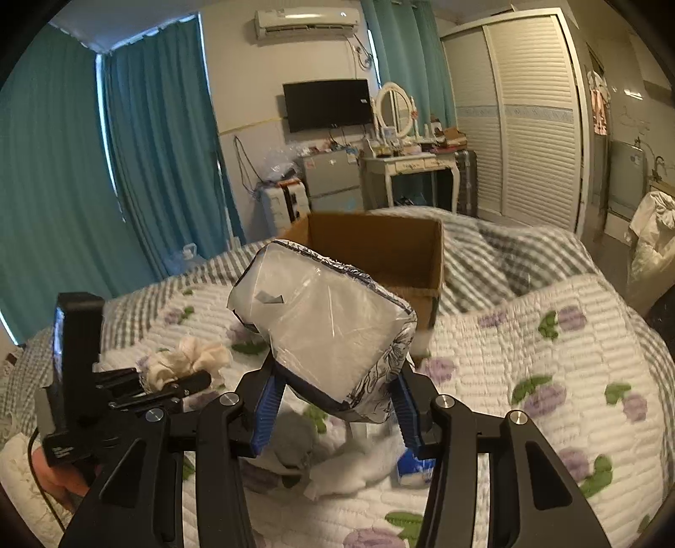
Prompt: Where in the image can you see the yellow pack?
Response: The camera can't see the yellow pack from here.

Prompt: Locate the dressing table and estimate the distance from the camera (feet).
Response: (414, 169), 5.9 feet

